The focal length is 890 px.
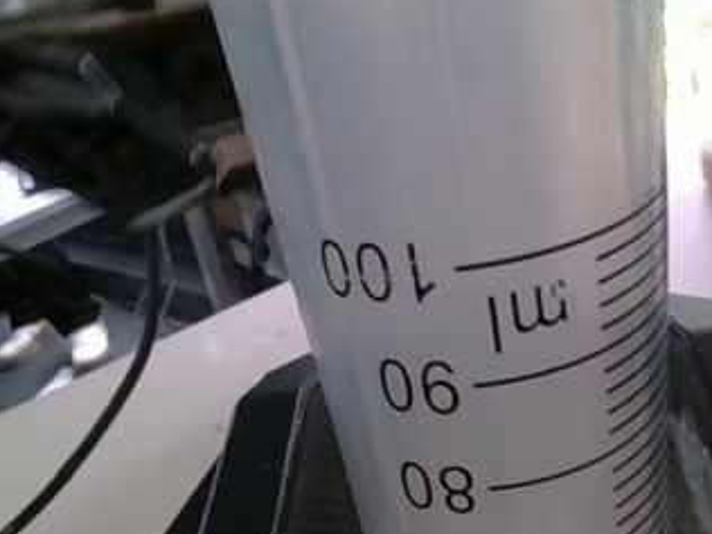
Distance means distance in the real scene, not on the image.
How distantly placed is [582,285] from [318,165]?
22mm

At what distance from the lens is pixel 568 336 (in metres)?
0.07

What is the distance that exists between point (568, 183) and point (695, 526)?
35 mm

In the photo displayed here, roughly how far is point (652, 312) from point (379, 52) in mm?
32

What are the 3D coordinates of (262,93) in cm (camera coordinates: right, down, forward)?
(-0.7, -1.3, 7.0)

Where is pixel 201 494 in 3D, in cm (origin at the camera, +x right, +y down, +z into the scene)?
(-1.2, 1.8, 7.0)

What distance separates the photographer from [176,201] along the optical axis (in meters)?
0.21

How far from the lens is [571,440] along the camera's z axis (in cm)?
7.4

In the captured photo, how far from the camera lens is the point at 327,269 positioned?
0.07 metres

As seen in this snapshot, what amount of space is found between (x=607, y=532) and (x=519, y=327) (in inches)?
0.94

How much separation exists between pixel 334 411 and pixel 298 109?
0.091 feet

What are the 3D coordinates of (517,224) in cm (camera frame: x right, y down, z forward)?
(1.2, -0.3, 6.6)

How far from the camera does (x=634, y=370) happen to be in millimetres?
75

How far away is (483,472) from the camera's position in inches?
2.93

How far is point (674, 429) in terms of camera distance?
0.08 meters

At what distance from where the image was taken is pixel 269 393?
81mm

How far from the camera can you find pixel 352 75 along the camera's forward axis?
0.07m

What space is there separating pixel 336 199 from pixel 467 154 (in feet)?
0.04
